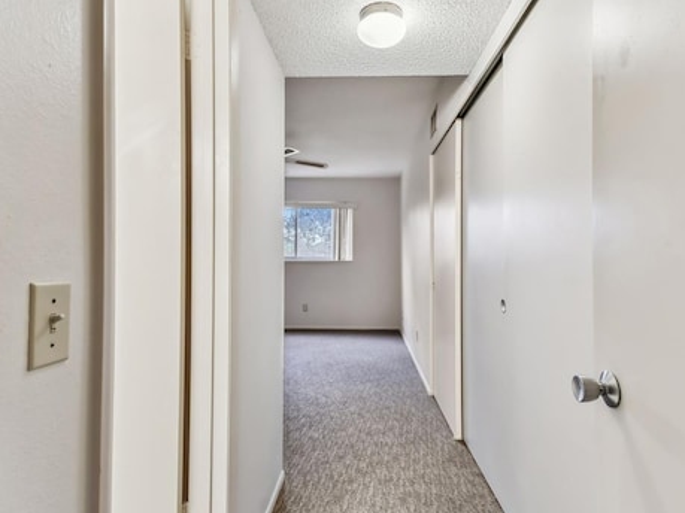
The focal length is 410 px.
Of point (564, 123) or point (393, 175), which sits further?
point (393, 175)

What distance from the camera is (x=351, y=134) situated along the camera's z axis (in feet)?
13.5

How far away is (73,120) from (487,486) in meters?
2.21

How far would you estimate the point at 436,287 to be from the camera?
325 centimetres

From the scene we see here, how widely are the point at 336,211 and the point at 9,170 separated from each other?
586 cm

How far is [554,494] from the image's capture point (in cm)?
125

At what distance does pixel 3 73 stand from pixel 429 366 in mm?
3463

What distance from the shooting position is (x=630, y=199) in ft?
2.28

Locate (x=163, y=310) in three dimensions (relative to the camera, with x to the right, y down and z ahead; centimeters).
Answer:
(-53, 16, 125)

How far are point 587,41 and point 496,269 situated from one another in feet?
3.27

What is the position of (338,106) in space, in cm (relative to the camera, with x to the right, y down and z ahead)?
(-3, -122, 335)

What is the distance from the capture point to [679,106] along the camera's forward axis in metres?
0.58

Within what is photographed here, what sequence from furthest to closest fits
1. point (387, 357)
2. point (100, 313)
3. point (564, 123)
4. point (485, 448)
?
point (387, 357), point (485, 448), point (564, 123), point (100, 313)

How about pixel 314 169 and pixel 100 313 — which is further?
pixel 314 169

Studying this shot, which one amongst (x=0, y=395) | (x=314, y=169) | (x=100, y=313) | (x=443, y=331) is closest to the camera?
(x=0, y=395)

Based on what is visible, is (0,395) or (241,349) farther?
(241,349)

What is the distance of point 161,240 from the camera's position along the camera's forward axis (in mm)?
1241

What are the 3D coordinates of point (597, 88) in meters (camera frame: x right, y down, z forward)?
(0.52, -0.34, 0.81)

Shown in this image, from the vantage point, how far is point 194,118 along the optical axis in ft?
4.20

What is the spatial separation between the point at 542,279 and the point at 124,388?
1347 millimetres

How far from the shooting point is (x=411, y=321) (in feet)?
16.0

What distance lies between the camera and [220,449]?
4.17 ft

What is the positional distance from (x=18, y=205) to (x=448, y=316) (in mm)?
2540
